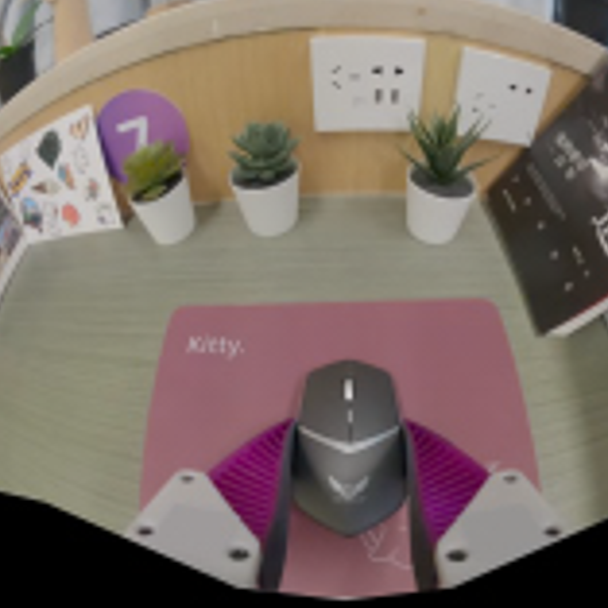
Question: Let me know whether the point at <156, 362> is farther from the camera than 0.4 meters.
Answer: No.

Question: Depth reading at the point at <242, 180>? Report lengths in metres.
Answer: 0.268

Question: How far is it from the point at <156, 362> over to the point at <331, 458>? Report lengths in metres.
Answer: 0.167

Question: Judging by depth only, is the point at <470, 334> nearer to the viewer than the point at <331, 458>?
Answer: No.

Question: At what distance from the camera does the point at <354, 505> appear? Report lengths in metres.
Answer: 0.127

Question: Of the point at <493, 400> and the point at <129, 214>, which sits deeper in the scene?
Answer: point at <129, 214>

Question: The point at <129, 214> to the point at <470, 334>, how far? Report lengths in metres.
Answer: 0.369

